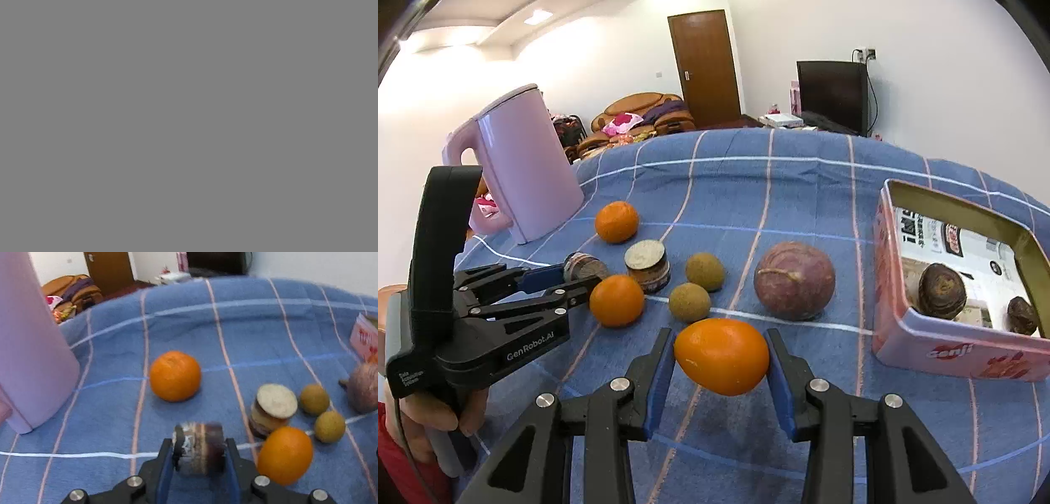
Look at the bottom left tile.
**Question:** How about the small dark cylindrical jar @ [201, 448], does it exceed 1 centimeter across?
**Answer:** Yes

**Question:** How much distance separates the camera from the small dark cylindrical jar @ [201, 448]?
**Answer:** 10.5 centimeters

